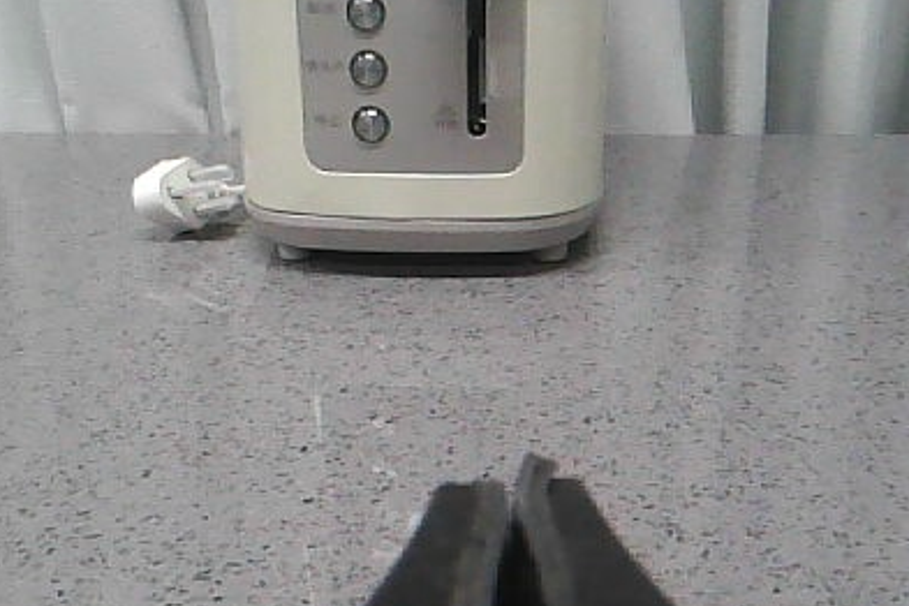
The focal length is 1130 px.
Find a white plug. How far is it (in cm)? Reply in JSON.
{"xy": [183, 195], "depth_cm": 48.9}
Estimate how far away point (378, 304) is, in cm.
42.8
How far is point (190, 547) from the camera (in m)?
0.28
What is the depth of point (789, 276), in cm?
45.8
